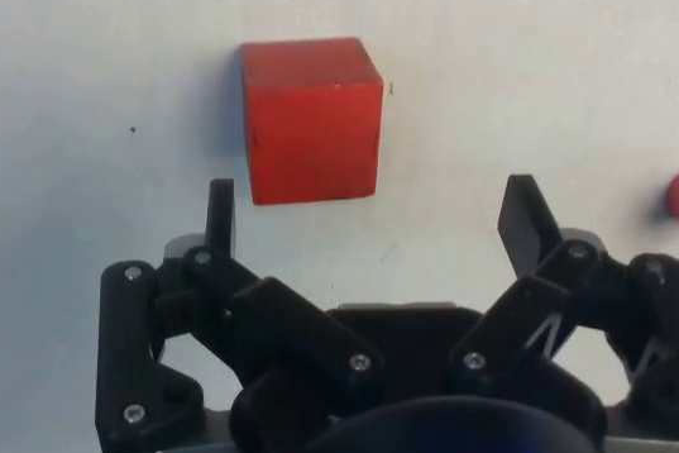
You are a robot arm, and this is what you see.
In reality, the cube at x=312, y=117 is 5 cm wide.
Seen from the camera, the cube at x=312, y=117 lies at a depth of 28 cm.
